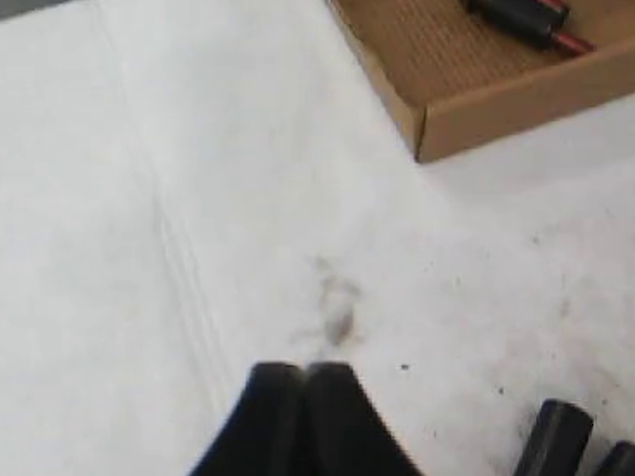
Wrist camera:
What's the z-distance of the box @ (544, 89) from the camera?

Around 350 millimeters.

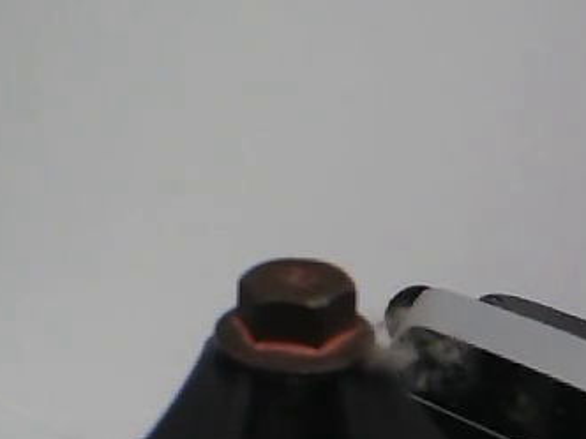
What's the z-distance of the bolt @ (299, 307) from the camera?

Around 106 millimeters.

